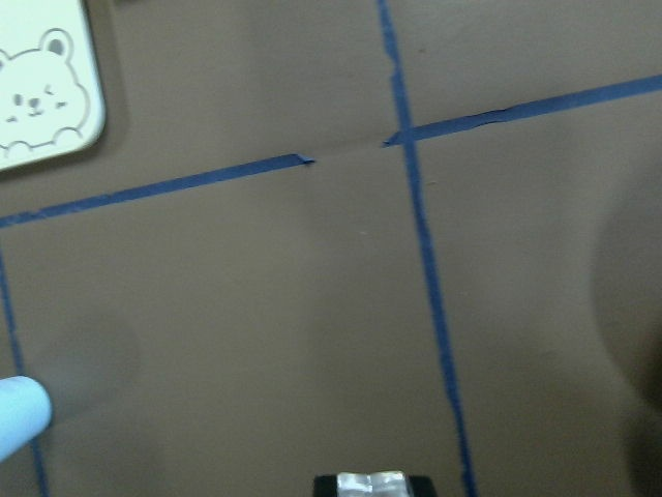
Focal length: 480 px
Measure how far point [565, 150] and point [337, 454] are from each other. Give it in inches. Round it.
11 in
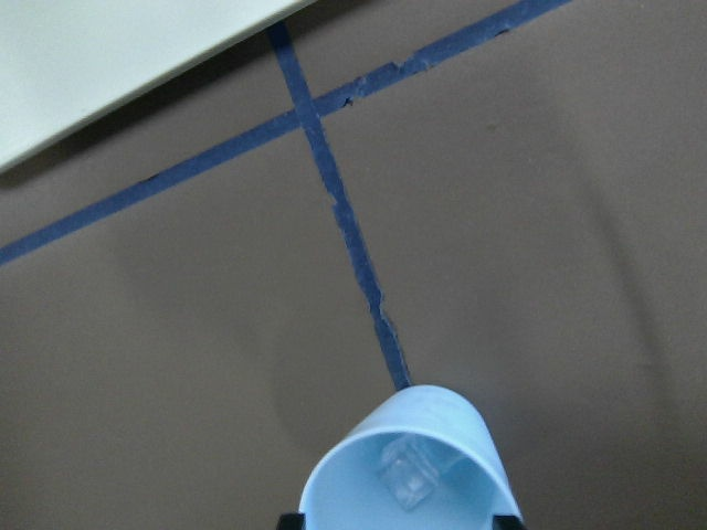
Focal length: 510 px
Measure how far point [271, 477] and point [389, 165] are from each other. Give it in inches. Round it.
7 in
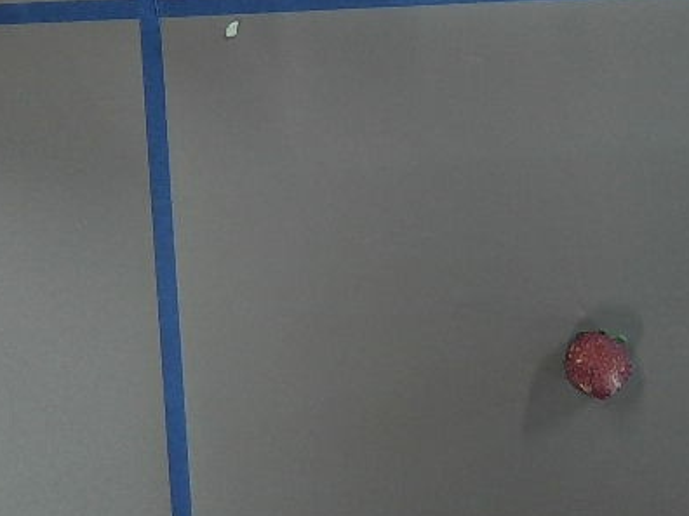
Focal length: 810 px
Measure how far point [82, 195] and point [517, 106] are from each other. Give it in inches. Round it.
8 in
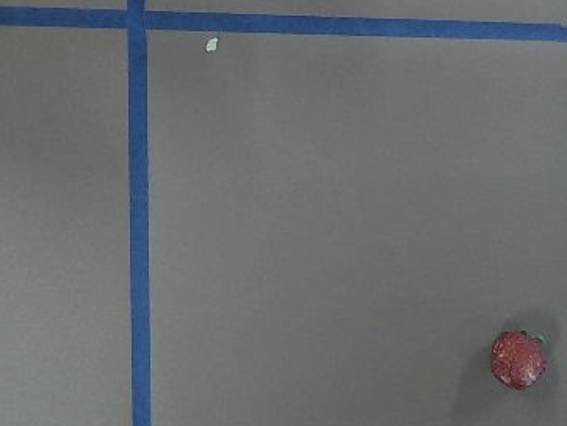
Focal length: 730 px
Measure how far point [18, 80] and point [94, 389] are from each other. Give it in inches. Round it.
7 in
